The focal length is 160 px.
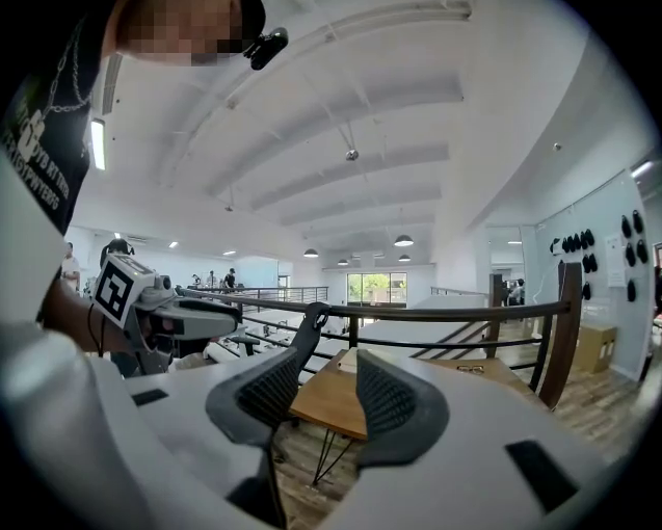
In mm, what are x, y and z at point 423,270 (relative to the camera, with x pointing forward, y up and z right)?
(6082, -224, 3896)

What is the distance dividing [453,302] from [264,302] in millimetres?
2457

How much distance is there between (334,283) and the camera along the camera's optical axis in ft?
21.318

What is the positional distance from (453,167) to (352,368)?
367.8cm

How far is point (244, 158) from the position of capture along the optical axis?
8.528 feet

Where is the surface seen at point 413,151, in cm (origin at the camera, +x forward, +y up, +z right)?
(257.8, 230.0, 164.6)

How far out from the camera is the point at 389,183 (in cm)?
362.5

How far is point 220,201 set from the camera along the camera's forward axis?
373.6 cm

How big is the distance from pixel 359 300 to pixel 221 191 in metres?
6.067

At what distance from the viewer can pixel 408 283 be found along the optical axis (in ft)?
20.426

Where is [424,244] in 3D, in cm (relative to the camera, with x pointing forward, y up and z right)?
(603.7, 86.9, 392.4)

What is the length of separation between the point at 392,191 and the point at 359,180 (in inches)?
43.02

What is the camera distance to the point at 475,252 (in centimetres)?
241.0

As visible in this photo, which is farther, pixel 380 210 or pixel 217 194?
pixel 380 210

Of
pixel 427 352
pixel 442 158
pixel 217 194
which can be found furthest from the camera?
pixel 217 194

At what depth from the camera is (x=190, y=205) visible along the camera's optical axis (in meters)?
3.466

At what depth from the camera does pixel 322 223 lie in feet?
18.614

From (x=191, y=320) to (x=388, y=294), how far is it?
22.328 ft

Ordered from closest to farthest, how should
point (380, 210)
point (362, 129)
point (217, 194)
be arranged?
point (362, 129), point (217, 194), point (380, 210)

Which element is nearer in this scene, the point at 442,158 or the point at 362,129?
the point at 362,129

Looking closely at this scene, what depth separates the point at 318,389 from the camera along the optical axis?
553 millimetres

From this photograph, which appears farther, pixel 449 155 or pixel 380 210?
pixel 380 210

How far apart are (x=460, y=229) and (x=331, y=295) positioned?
5030 millimetres
